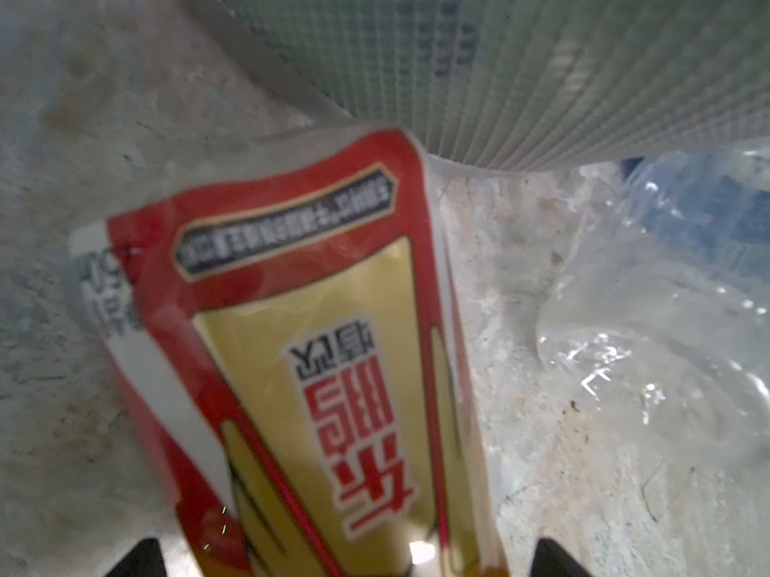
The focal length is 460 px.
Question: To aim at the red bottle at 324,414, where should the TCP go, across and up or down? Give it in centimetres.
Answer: left 0.3, then up 4.5

